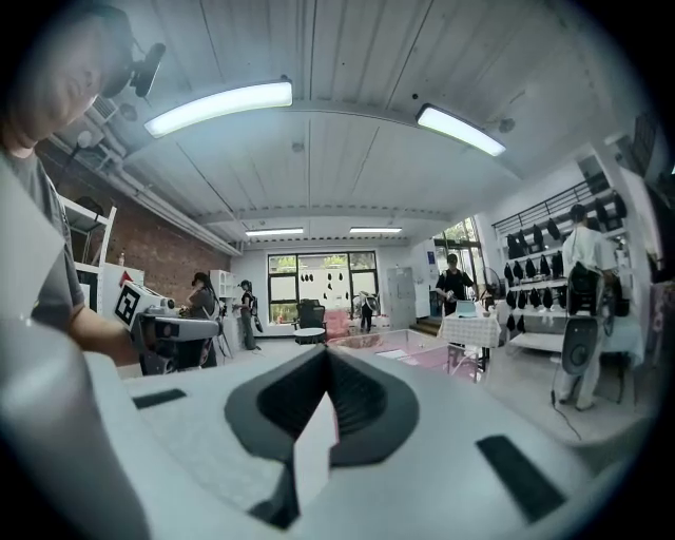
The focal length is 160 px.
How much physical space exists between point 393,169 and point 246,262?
14.350 feet

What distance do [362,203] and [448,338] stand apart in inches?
105.07

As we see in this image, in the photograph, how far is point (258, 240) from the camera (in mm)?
4420

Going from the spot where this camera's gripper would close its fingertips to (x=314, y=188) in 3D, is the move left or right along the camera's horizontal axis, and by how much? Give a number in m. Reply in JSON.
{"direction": "left", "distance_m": 0.251}

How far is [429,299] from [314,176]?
4.635 m

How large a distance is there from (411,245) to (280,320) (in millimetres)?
4543

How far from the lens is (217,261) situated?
3700 millimetres

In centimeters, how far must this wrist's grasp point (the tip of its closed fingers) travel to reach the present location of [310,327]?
315.2

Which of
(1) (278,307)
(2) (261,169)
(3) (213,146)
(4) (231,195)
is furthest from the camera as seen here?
(1) (278,307)

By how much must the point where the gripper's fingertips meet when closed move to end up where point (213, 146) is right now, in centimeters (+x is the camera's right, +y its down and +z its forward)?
(-132.1, -145.6, 117.7)

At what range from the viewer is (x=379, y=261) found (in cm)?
454.9

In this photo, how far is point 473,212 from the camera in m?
2.678

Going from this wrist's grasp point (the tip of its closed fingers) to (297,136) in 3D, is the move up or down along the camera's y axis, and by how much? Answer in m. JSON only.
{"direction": "up", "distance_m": 1.493}

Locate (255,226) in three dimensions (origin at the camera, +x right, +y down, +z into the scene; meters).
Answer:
(-1.763, -1.024, 3.475)

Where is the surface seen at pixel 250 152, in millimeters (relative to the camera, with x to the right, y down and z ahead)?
(-950, -1389, 1516)

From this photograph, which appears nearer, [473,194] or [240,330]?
[473,194]

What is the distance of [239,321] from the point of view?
3270 mm

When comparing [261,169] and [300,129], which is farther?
[261,169]

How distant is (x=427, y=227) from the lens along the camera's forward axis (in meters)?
3.927

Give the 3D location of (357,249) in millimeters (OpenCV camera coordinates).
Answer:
(768, -601, 4640)

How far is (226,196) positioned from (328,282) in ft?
10.696

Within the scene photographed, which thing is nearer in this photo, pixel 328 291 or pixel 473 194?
pixel 473 194

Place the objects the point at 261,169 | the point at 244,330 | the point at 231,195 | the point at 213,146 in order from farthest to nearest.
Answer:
the point at 244,330, the point at 231,195, the point at 261,169, the point at 213,146

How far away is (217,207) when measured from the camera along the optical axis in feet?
8.198

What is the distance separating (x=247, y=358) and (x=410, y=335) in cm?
334.8

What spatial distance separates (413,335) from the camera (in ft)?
1.736

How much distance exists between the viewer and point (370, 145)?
1.564m
